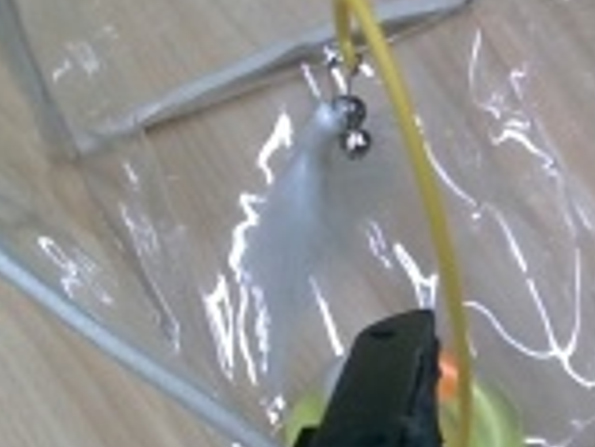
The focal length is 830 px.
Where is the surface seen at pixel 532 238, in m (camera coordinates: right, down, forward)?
(0.106, 0.006, 0.368)

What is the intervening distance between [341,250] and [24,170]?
13.1 centimetres

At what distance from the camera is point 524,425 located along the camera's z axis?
0.334 m

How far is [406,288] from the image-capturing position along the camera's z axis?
0.358m

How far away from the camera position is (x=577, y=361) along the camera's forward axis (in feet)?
1.136

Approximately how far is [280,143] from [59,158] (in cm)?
8.9

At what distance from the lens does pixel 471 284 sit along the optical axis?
1.177 feet

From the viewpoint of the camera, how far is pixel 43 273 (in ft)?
1.175

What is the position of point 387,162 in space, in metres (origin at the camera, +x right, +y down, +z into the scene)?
(0.041, -0.027, 0.380)

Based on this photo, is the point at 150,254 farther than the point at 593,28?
No

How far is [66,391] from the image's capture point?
34.0 centimetres

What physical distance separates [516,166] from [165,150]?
155mm

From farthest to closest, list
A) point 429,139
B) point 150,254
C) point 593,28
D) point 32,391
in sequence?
point 593,28 → point 429,139 → point 150,254 → point 32,391

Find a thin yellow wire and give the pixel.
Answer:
(429, 170)

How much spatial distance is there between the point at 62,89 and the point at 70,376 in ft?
0.410

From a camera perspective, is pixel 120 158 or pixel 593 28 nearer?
pixel 120 158

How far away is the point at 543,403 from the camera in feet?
1.110

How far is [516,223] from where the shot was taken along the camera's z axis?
37.1 cm
